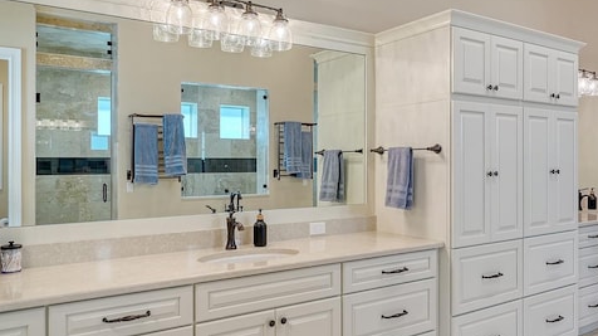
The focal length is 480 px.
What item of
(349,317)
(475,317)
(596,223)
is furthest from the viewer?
(596,223)

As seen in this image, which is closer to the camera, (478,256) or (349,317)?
(349,317)

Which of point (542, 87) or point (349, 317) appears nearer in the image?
point (349, 317)

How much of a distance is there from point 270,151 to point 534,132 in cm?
173

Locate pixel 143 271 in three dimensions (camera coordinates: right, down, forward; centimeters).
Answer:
(-66, 44, 203)

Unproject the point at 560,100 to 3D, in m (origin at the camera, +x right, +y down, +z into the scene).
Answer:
(1.78, -0.46, 3.36)

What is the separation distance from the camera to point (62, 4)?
87.5 inches

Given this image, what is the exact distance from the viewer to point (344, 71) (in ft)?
10.5

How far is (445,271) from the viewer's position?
280 centimetres

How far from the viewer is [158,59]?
2.50 metres

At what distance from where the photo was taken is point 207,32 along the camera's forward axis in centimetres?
261

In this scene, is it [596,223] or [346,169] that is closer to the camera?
[346,169]

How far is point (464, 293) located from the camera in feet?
9.32

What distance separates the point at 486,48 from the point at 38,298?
105 inches

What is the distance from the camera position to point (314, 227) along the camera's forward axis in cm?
300

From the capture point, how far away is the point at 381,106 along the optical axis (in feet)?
10.6

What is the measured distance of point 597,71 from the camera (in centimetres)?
507

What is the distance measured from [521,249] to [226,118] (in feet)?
6.67

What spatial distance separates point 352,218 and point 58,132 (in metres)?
1.83

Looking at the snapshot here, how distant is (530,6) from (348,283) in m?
3.32

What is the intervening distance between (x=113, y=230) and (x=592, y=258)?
3515 millimetres

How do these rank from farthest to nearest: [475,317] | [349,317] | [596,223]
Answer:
[596,223] → [475,317] → [349,317]

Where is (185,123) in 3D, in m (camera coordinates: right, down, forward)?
(-0.62, -0.24, 2.59)
